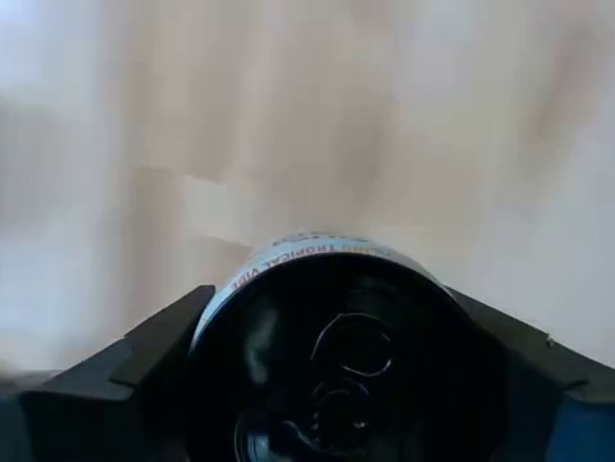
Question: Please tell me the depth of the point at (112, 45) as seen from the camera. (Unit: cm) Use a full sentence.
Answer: Relative to the camera, the point at (112, 45) sits at a depth of 26.3 centimetres.

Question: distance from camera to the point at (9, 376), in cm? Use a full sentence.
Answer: Along the camera's viewing axis, the point at (9, 376) is 32.9 centimetres out.

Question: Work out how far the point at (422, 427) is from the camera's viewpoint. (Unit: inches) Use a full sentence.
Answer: The distance between the lens and the point at (422, 427) is 2.9 inches.

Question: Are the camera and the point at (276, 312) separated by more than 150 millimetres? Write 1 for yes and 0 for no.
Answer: 0

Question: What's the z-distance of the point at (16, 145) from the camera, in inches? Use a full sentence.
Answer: From the viewpoint of this photo, the point at (16, 145) is 11.3 inches away.

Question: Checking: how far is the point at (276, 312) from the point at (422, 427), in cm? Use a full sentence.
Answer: distance from the point at (276, 312) to the point at (422, 427) is roughly 3.4 centimetres

